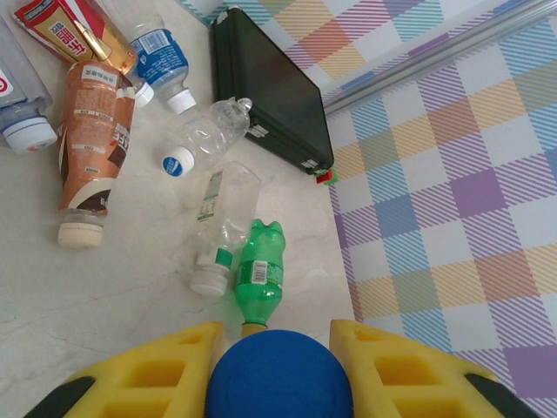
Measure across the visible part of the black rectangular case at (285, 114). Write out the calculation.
Physical size ≈ 32.4 cm
Edges: (210, 38), (333, 163)
Apparent size = √((333 − 210)² + (163 − 38)²) = 175 px
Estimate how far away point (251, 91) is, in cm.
50.4
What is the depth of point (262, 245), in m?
0.453
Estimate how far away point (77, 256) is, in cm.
29.9
